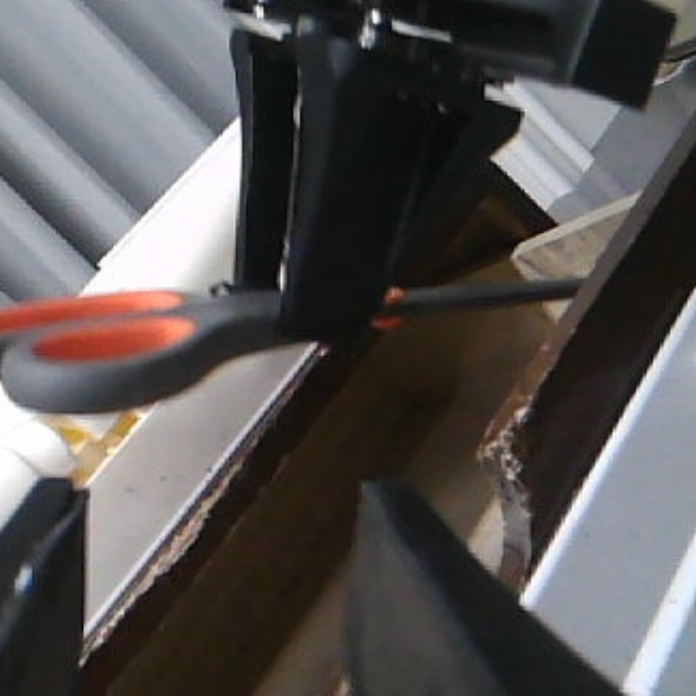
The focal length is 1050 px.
How much more must the gripper move forward for its fingers to be level with the white U-shaped handle @ (x=692, y=487)?
Answer: approx. 3.9 inches
how far left or right do the fingers have to go to be in line with the white U-shaped handle @ (x=692, y=487)
Answer: 4.1 inches right
